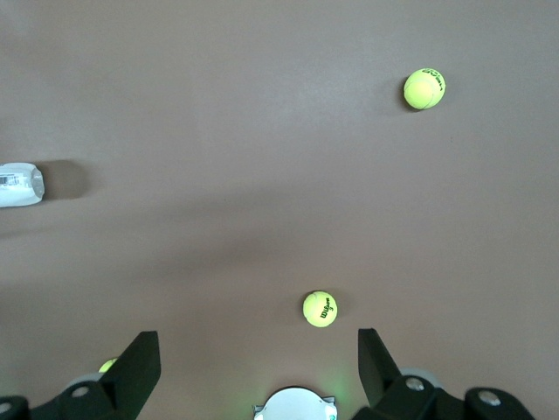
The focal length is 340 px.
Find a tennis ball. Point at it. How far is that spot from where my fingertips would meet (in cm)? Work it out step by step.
Where the fingertips would meet: pixel (259, 334), depth: about 16.4 cm
Tennis ball: pixel (425, 87), depth: about 56.5 cm
Ahead = object depth - fingertip depth = 56.5 - 16.4 = 40.1 cm
Right of the fingertips: about 25.4 cm
Down from the fingertips: about -26.9 cm
Total distance = sqrt(ahead^2 + right^2 + down^2) = sqrt(40.1^2 + 25.4^2 + (-26.9)^2) = 54.6 cm
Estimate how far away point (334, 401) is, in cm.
77.2
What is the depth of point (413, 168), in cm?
65.2
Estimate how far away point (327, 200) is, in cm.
66.7
